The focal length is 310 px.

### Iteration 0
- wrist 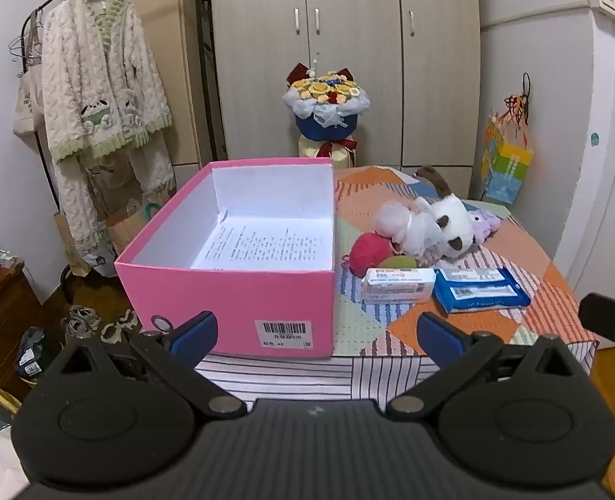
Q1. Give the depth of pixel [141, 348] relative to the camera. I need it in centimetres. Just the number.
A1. 7.9

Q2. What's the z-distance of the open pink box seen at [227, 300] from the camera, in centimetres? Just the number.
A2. 25.3

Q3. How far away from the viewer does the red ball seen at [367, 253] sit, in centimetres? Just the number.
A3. 38.3


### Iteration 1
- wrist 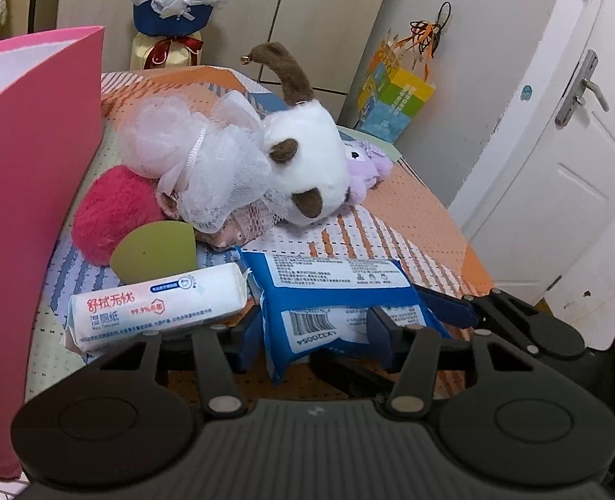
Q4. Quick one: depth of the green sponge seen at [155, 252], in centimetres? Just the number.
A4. 13.6

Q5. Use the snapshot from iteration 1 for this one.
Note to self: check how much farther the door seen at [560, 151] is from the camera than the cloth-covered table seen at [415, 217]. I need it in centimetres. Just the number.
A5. 26.4


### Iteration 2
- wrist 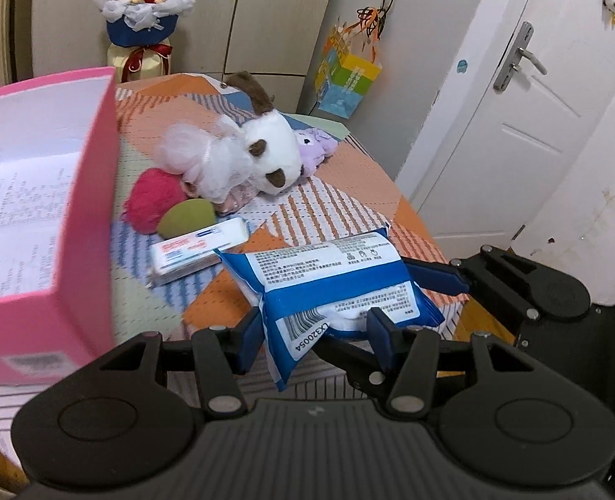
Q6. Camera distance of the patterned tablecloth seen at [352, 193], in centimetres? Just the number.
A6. 38.6

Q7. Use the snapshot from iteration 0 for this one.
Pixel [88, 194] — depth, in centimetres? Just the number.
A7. 88.1

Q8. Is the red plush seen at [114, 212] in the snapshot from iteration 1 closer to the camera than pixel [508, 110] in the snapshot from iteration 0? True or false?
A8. True.

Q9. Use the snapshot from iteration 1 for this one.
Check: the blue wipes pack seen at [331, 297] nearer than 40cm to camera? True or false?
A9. True.

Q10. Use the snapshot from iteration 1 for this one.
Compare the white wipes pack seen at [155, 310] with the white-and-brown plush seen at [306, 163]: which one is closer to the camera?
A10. white wipes pack

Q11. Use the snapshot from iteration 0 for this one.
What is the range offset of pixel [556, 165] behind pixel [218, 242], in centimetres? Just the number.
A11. 15.8

